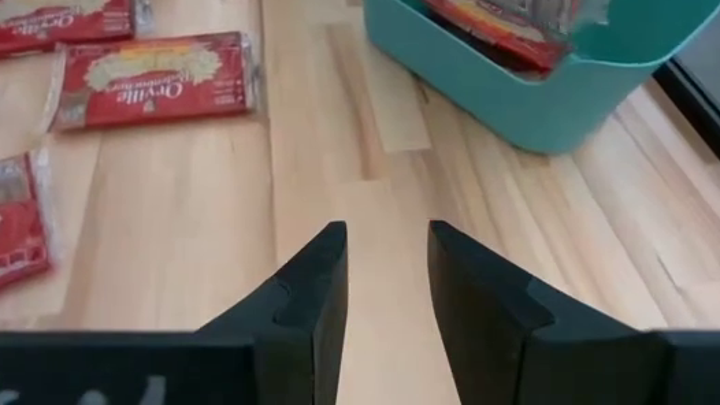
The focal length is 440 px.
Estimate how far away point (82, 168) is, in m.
0.346
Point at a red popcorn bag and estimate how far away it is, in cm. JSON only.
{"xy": [14, 22], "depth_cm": 42.3}
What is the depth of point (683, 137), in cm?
39.8
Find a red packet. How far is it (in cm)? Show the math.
Position in the image: (153, 81)
Edges: (52, 89), (255, 71)
Size in the image = √((255 - 52)² + (89 - 71)²) = 204 px
True size ≈ 17.6 cm
Distance from the camera = focal length · true size / size in the image = 440 · 17.6 / 204 = 38.0 cm
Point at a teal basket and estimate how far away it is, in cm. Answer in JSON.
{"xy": [542, 115], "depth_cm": 34.2}
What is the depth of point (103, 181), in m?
0.340
